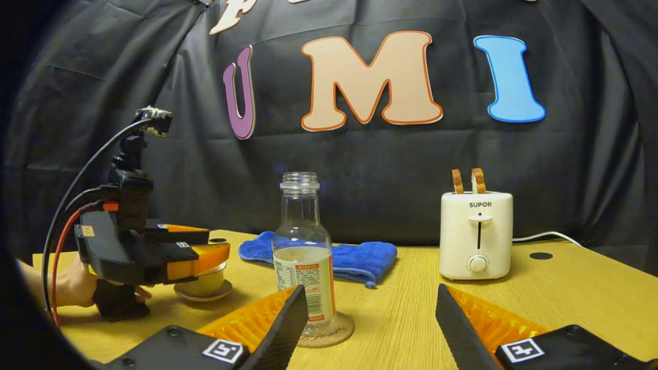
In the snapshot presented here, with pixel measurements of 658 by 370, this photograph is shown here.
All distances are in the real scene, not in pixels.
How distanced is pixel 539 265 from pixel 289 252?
1.762 ft

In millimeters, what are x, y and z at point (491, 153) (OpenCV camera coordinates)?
(423, -96, 545)

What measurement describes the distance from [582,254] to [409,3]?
1017mm

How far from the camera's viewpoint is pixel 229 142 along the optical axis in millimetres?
834

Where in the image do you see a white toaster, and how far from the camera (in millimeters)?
[477,235], 376 millimeters

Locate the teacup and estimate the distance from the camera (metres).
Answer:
(204, 283), 0.360 metres

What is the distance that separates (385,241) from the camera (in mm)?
675

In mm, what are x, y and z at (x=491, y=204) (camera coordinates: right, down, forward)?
(286, 42, 368)

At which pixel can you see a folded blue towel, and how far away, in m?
(352,259), 0.518 m

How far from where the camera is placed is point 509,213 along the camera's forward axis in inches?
14.11

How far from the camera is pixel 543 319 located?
0.662 feet

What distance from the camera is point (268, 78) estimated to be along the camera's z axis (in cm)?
75.3

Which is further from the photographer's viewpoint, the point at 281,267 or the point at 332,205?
the point at 332,205

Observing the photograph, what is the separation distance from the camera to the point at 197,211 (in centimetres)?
91.8

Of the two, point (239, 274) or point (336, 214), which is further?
point (336, 214)

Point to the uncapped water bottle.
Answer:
[302, 261]

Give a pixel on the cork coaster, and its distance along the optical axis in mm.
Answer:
(336,333), 279 mm

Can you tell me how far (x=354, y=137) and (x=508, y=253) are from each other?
51.0cm

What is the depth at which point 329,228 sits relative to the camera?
723 millimetres

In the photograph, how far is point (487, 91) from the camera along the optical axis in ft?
1.75

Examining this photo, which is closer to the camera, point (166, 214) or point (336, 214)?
point (336, 214)

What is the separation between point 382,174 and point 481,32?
1.989 feet
